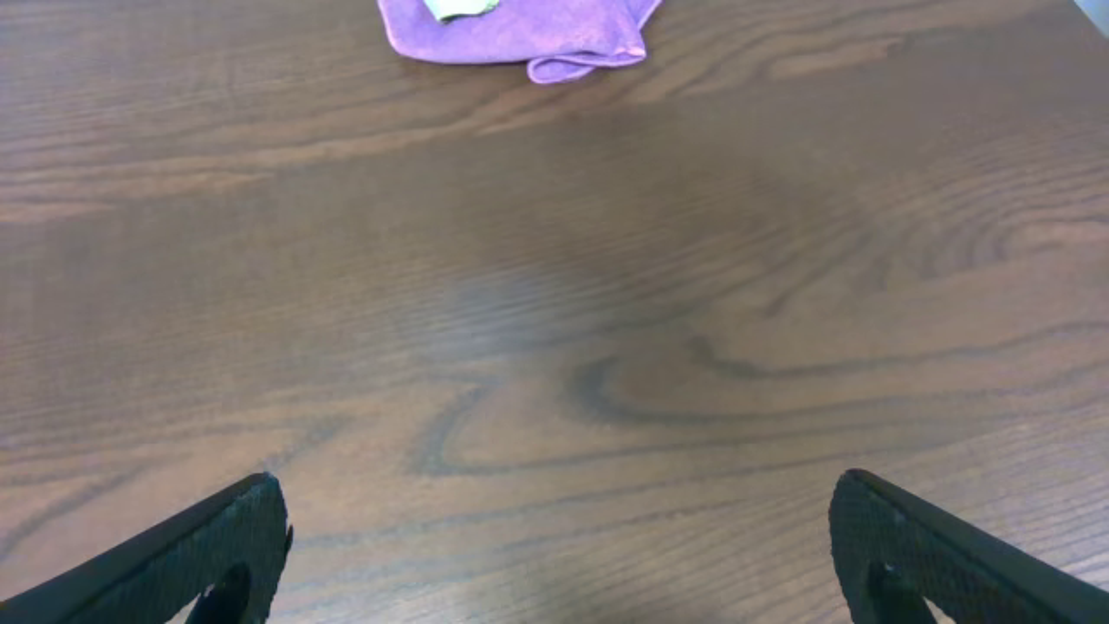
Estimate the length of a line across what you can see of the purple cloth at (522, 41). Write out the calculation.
True span ≈ 18.3 cm
Opposite edges: (390, 41), (643, 41)
Apparent span = 643 − 390 = 253 px
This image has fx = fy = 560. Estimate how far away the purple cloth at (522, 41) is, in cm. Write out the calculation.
Depth = focal length × true span / apparent span = 560 × 18.3 / 253 = 40.5 cm
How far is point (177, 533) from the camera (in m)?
0.07
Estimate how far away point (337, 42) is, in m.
0.43
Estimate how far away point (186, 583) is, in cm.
7.5
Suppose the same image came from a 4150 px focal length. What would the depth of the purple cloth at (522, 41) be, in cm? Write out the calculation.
Depth = focal length × true span / apparent span = 4150 × 18.3 / 253 = 300.2 cm
